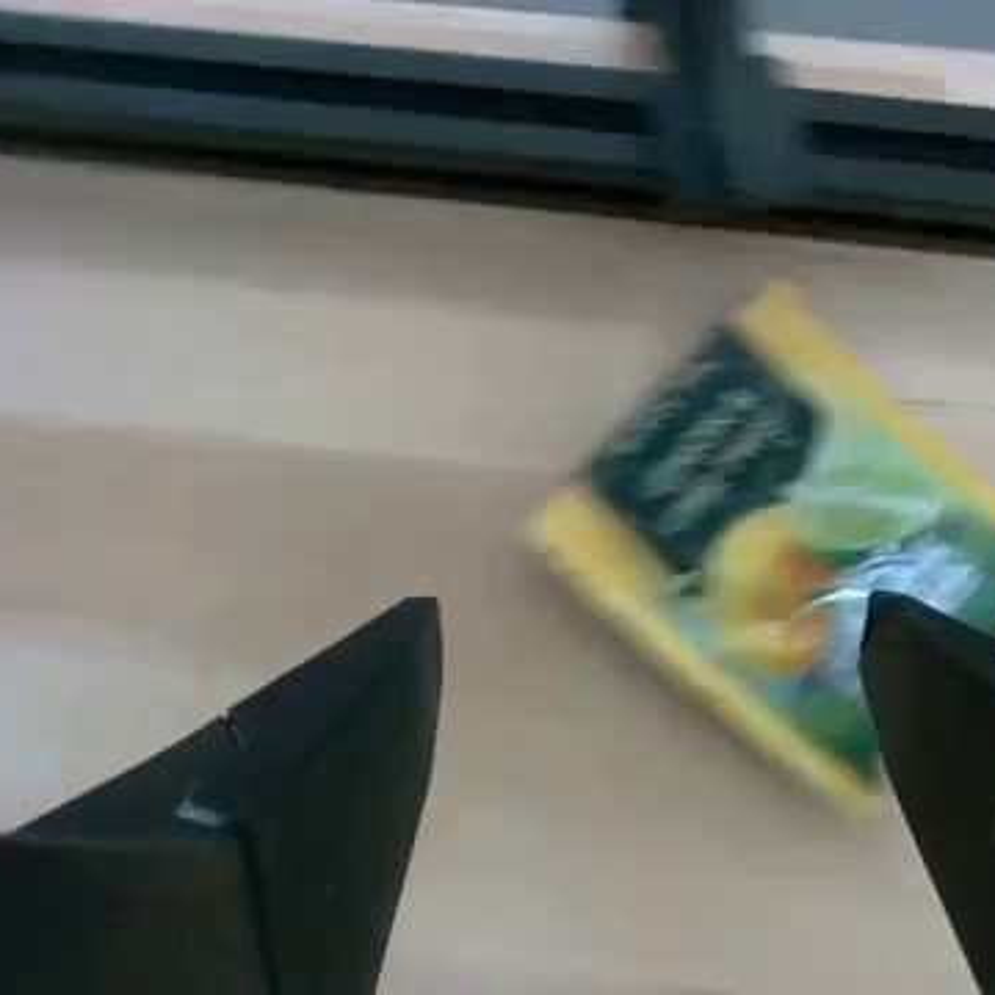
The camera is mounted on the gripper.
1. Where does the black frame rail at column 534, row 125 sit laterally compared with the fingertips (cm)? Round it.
2 cm to the left
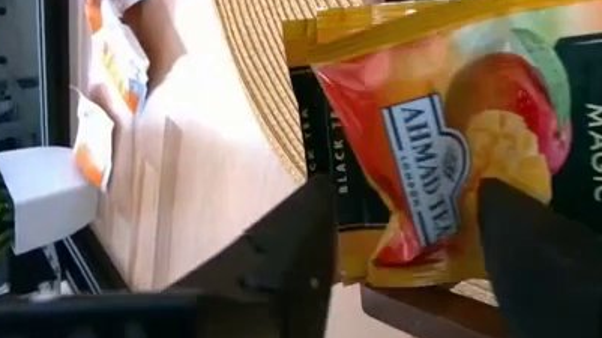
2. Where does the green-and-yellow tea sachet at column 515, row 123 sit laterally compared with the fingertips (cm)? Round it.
2 cm to the right
